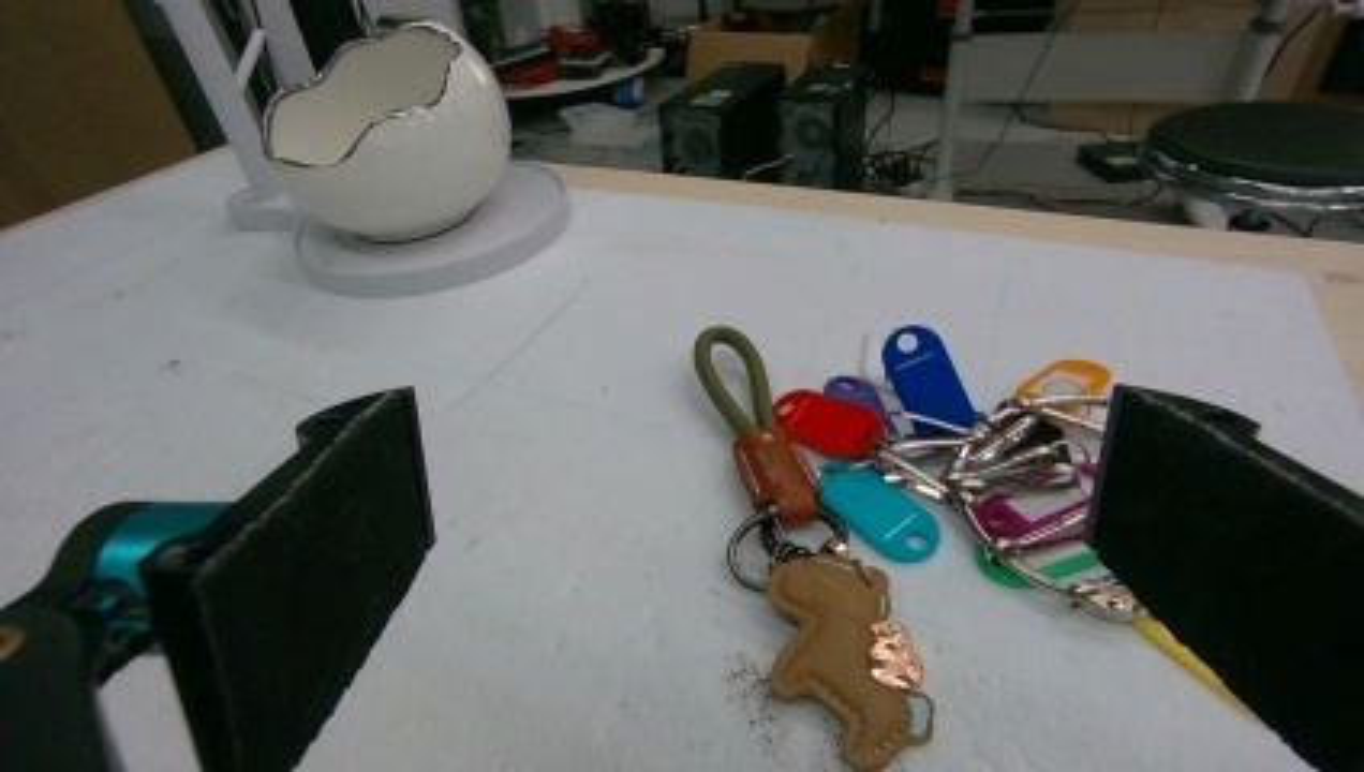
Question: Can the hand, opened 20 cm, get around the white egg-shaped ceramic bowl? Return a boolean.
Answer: True

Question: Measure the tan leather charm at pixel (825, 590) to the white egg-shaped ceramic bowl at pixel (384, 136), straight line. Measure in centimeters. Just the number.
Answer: 29.9

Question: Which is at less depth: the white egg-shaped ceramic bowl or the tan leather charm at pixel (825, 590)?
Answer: tan leather charm

